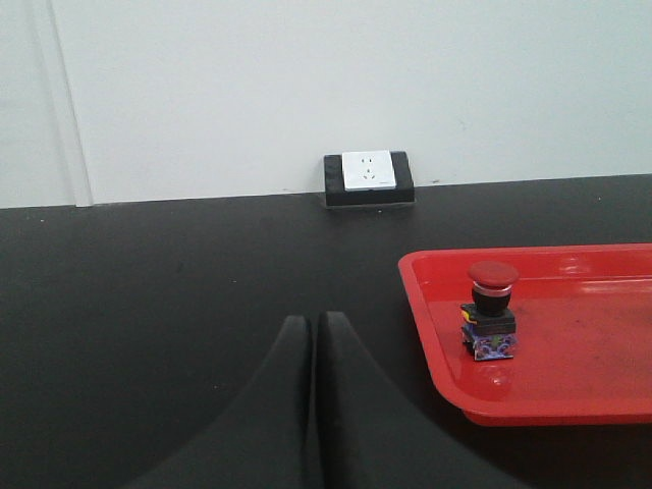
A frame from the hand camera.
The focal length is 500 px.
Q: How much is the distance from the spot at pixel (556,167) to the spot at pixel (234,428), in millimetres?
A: My estimate is 965 millimetres.
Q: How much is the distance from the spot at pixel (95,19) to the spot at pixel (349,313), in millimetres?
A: My estimate is 655 millimetres.
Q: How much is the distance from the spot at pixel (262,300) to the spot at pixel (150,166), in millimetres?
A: My estimate is 468 millimetres.
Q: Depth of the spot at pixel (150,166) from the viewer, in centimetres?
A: Roughly 90.4 centimetres from the viewpoint.
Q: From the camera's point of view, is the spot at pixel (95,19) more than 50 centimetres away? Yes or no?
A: Yes
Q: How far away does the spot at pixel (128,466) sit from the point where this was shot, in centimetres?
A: Roughly 33.8 centimetres from the viewpoint.
